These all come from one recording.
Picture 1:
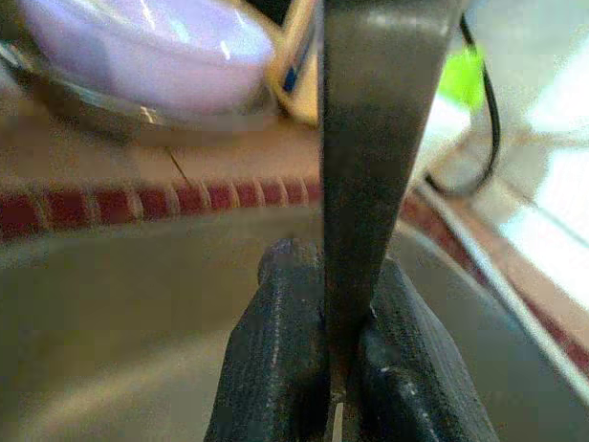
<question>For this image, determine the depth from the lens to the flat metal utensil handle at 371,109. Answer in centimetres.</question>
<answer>~4.3cm</answer>
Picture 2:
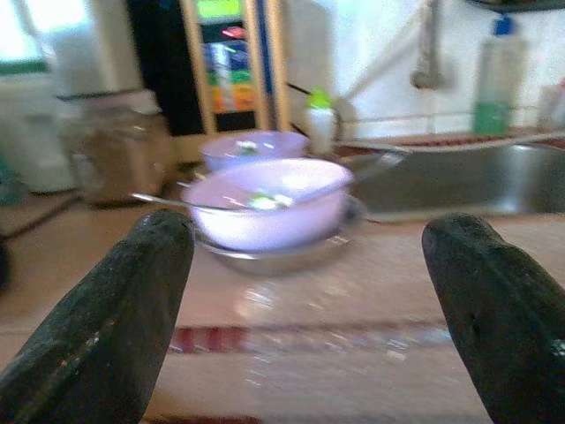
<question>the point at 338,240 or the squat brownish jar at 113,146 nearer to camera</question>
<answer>The point at 338,240</answer>
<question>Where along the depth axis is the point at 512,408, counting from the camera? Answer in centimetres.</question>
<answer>~6.4cm</answer>
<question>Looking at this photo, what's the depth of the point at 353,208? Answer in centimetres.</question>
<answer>~33.1cm</answer>
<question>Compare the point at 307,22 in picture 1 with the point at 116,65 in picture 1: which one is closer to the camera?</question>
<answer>The point at 116,65 in picture 1</answer>
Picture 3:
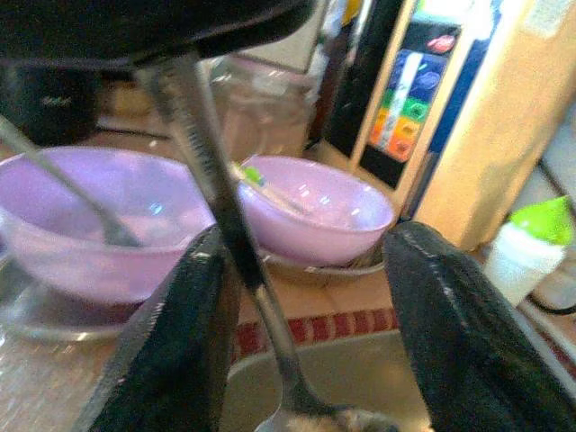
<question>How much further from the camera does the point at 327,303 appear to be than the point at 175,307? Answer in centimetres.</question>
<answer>~22.3cm</answer>
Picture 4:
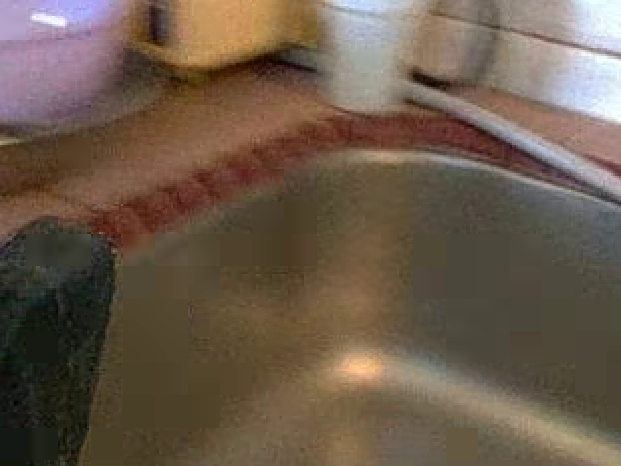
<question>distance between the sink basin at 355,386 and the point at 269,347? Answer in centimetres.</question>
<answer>~6.2cm</answer>
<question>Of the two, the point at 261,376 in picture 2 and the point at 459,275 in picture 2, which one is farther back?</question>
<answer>The point at 261,376 in picture 2</answer>
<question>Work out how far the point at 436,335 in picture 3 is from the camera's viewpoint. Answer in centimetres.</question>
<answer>~7.0cm</answer>
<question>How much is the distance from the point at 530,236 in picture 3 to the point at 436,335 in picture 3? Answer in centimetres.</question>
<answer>~29.9cm</answer>
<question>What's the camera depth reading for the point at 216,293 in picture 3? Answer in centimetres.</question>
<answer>~6.9cm</answer>
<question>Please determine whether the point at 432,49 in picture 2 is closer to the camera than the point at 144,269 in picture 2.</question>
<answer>No</answer>
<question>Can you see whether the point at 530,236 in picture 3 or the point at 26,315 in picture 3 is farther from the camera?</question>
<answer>The point at 530,236 in picture 3</answer>
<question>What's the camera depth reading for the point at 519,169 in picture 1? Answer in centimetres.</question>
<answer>~33.1cm</answer>
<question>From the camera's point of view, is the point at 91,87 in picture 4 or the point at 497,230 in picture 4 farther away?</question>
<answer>The point at 497,230 in picture 4</answer>
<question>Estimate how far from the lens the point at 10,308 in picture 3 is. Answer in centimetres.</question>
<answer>~19.0cm</answer>
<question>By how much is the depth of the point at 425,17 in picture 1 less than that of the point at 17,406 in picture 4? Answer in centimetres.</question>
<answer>3.3cm</answer>
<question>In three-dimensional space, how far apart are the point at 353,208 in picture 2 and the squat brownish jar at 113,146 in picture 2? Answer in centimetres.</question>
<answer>~32.0cm</answer>
